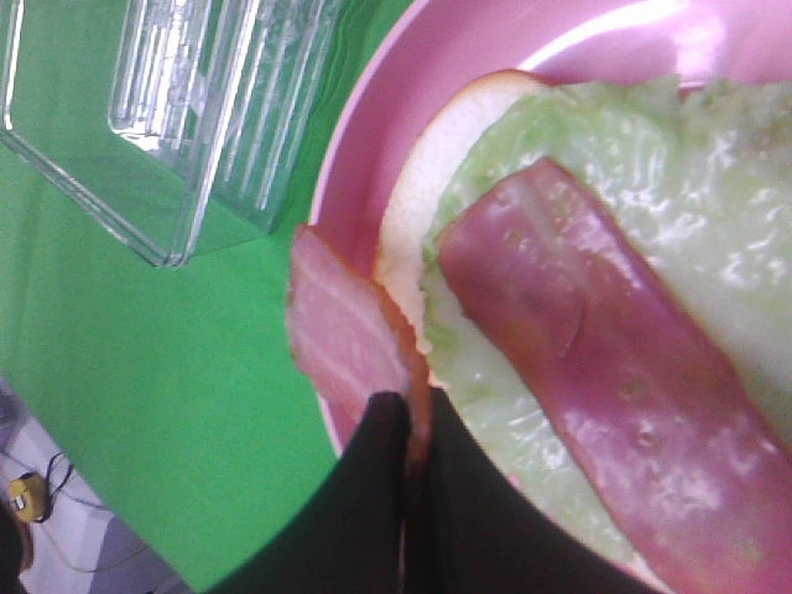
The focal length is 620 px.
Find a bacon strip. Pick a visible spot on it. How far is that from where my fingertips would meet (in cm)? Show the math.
Where the fingertips would meet: at (396, 434), depth ≈ 12.0 cm
Bacon strip: at (652, 413), depth ≈ 14.1 cm
Forward = object depth − fingertip depth = 14.1 − 12.0 = 2.1 cm
Right of the fingertips ≈ 5.8 cm
Down from the fingertips ≈ 0.0 cm
Straight-line distance = √(forward² + right² + down²) = √(2.1² + 5.8² + 0.0²) = 6.2 cm
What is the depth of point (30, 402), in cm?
39.0
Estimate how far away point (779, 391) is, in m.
0.129
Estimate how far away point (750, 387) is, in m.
0.131
